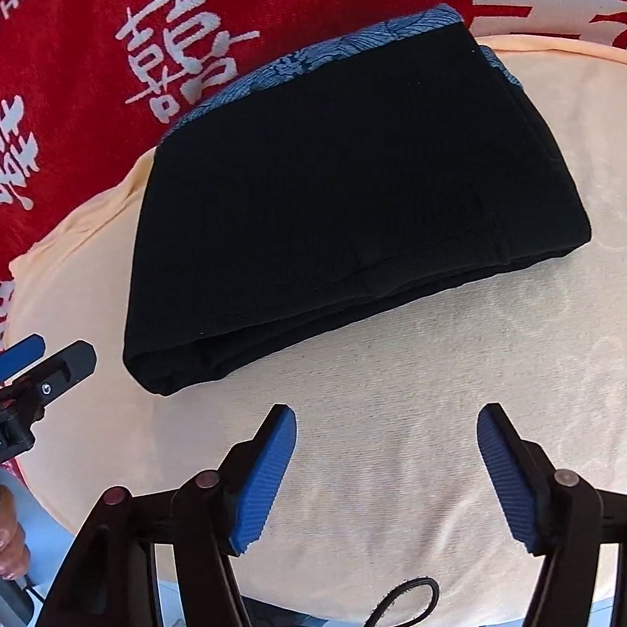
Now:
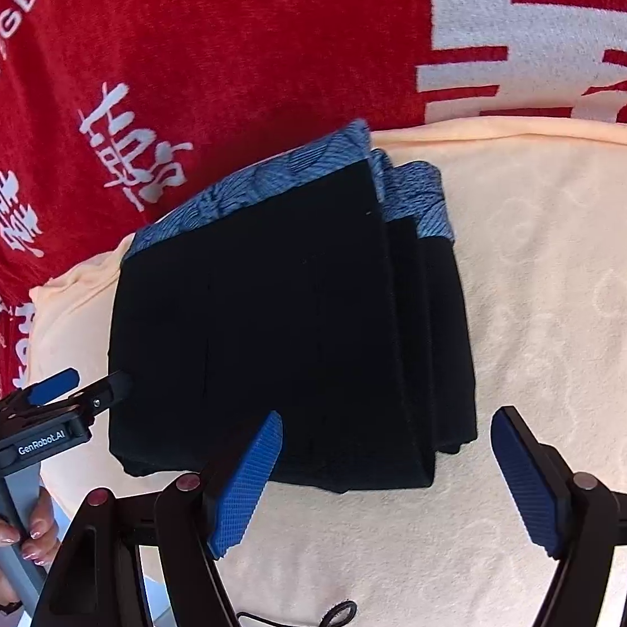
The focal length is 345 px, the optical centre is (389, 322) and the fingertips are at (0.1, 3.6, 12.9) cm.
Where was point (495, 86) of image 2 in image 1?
[529, 7]
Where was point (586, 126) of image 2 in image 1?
[593, 47]
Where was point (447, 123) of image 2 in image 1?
[487, 38]
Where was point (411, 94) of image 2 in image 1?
[468, 6]
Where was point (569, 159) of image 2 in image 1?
[585, 66]
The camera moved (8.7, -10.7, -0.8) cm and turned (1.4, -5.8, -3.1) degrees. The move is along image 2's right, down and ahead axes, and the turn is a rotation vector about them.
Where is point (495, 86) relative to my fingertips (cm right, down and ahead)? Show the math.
Match in image 1: (529, 7)
Lens distortion: too large to triangulate
Depth ≈ 19.1 cm
Right of the camera ≈ 7.4 cm
Down from the camera ≈ -16.5 cm
Offset = (right, down, depth) - fingertips = (7.4, -16.5, 19.1) - (0.1, 3.6, 12.9) = (7.3, -20.1, 6.2) cm
Is that point where the fingertips would close? no
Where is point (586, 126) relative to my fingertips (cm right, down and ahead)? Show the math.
Match in image 1: (593, 47)
Lens distortion: too large to triangulate
Depth ≈ 19.3 cm
Right of the camera ≈ 14.5 cm
Down from the camera ≈ -14.4 cm
Offset = (right, down, depth) - fingertips = (14.5, -14.4, 19.3) - (0.1, 3.6, 12.9) = (14.4, -18.0, 6.4) cm
Is that point where the fingertips would close? no
